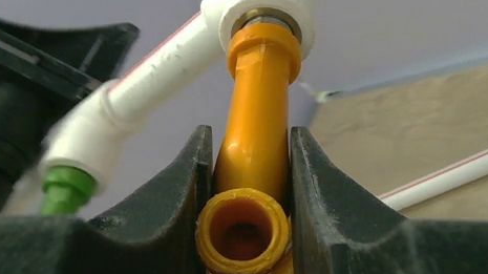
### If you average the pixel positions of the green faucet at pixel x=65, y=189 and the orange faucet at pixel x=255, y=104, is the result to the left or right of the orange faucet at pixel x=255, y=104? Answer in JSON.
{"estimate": "left"}

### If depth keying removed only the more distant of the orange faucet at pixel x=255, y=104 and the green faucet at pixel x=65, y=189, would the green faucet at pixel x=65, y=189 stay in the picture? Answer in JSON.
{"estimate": "no"}

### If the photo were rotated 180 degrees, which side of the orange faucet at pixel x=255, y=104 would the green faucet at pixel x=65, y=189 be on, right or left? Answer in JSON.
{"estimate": "right"}

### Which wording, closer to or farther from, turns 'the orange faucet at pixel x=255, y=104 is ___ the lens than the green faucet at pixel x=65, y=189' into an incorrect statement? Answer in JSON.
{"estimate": "farther from"}

